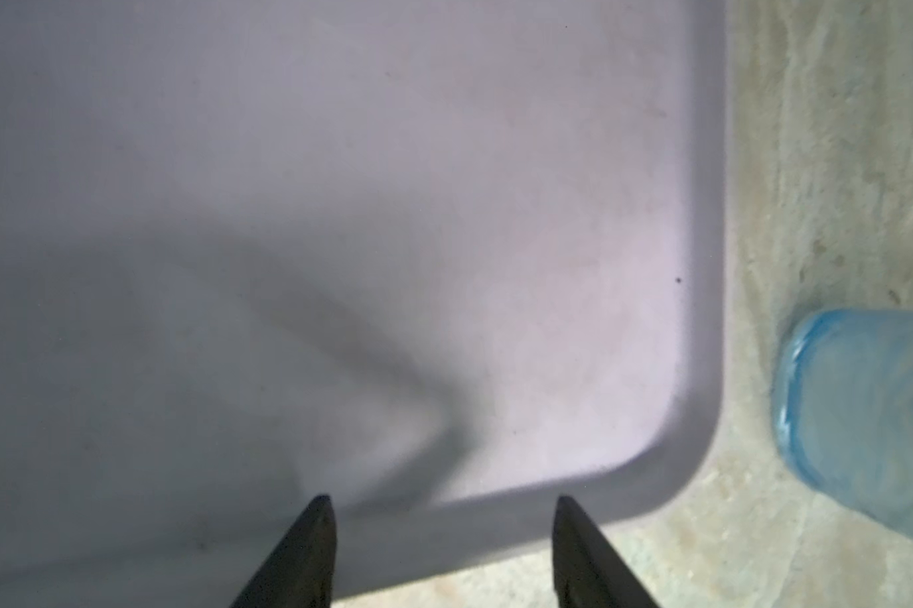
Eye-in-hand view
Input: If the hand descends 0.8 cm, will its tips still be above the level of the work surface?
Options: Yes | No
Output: Yes
